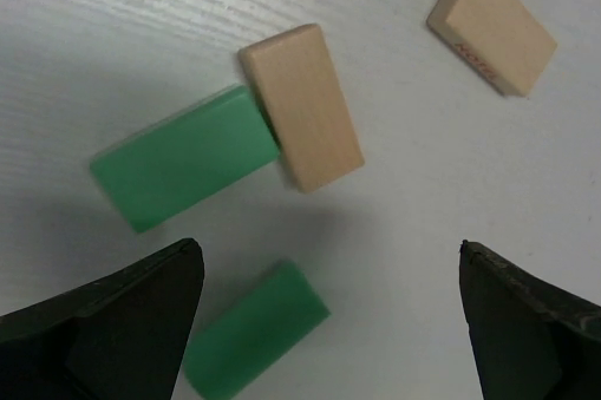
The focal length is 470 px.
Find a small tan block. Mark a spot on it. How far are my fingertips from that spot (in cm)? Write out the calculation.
Where the fingertips would meet: pixel (328, 251), depth ≈ 14.9 cm
Small tan block: pixel (289, 67), depth ≈ 16.9 cm
Forward = object depth − fingertip depth = 16.9 − 14.9 = 2.0 cm
Right of the fingertips ≈ -1.5 cm
Down from the fingertips ≈ -6.5 cm
Distance = √(forward² + right² + down²) = √(2.0² + (-1.5)² + (-6.5)²) = 7.0 cm
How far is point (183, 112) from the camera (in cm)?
17.2
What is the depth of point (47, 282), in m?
0.171
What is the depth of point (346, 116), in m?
0.183
